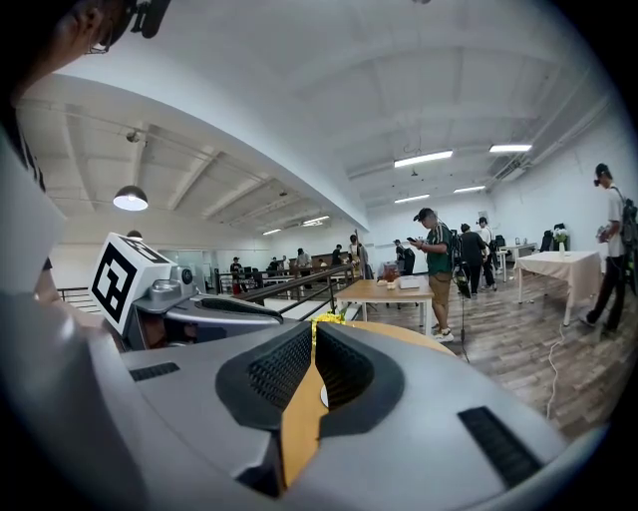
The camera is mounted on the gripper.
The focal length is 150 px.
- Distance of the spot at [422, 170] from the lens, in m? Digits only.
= 3.811
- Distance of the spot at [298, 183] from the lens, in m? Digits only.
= 1.843
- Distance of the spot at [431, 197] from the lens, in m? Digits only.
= 4.997
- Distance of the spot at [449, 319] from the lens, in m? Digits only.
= 1.787
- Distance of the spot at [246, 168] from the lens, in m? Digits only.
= 3.309
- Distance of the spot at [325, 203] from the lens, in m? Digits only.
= 2.612
